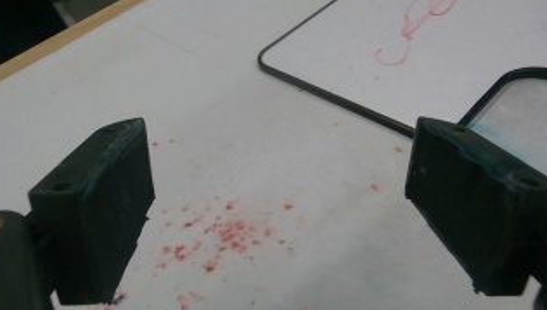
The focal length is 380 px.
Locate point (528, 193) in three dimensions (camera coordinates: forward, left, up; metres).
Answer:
(0.074, -0.050, -0.007)

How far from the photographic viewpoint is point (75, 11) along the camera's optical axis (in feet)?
4.920

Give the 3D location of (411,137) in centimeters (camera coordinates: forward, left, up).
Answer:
(21.2, -7.7, 1.0)

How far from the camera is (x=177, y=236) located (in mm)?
198

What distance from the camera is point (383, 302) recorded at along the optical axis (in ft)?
0.508

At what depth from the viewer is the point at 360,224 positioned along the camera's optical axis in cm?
18.2

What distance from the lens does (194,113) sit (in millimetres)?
269

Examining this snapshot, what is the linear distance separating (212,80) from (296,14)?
0.105m

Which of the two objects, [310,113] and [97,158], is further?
[310,113]

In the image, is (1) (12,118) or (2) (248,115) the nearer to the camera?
(2) (248,115)

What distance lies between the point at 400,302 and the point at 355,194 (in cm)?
5.8

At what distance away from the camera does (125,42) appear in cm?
37.0

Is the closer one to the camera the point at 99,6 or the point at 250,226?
the point at 250,226

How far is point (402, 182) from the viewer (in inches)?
7.63

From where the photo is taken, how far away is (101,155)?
84 mm

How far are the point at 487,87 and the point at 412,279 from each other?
0.426 ft

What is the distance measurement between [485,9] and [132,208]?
0.941 feet

